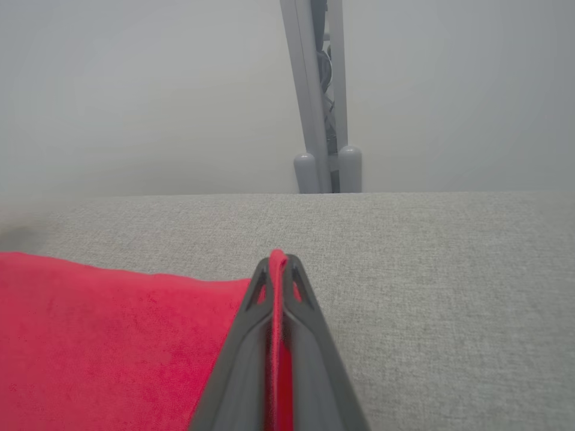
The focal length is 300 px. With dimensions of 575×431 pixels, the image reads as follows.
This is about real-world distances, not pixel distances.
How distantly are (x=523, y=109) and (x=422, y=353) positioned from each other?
42.6cm

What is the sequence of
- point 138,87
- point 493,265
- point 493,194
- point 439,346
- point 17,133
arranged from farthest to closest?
point 17,133
point 138,87
point 493,194
point 493,265
point 439,346

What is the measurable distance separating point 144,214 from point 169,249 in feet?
0.255

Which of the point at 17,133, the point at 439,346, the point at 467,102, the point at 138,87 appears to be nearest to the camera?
the point at 439,346

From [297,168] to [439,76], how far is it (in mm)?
251

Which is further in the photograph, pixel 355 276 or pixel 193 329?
pixel 355 276

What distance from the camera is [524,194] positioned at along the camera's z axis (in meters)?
0.214

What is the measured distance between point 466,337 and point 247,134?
464mm

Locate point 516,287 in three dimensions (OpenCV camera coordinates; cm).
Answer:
(12.1, 3.8, 15.7)

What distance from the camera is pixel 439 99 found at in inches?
16.97

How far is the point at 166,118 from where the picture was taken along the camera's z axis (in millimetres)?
537

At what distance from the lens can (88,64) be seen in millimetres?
498

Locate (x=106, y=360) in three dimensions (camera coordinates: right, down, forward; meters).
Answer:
(-0.091, 0.073, 0.137)

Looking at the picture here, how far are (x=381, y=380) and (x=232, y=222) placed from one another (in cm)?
16.0

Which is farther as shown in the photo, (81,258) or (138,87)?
(138,87)

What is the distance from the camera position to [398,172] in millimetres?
524

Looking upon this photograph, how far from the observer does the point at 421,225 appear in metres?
0.204

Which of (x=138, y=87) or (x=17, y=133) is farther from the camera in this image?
(x=17, y=133)

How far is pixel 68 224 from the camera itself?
0.293 metres

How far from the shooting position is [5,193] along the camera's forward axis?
784 millimetres

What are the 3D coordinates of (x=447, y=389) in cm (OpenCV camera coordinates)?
(6.9, 7.6, 12.4)

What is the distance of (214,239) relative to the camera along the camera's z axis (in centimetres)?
22.7

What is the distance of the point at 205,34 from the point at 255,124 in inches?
5.70
